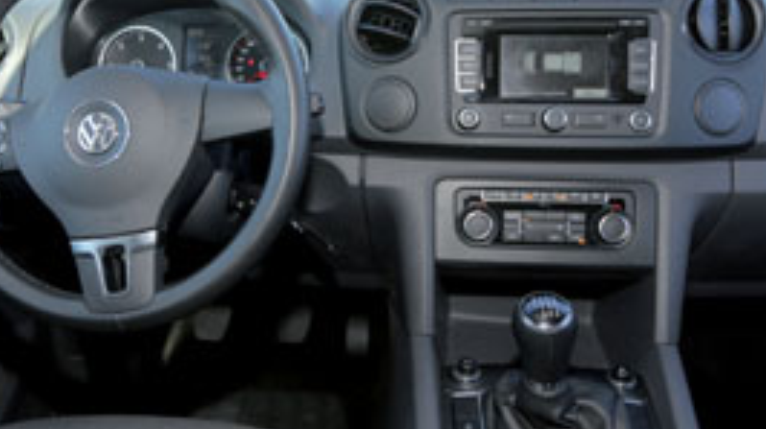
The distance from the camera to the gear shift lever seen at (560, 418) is 855 millimeters.
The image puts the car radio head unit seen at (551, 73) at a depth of 879 millimeters.
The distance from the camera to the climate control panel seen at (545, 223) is 916 millimeters.
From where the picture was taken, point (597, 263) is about 920 millimeters away.
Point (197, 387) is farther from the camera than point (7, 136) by 487 millimeters.
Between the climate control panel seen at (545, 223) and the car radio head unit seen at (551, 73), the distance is 143 millimeters.
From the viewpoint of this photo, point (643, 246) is 910 millimeters away.
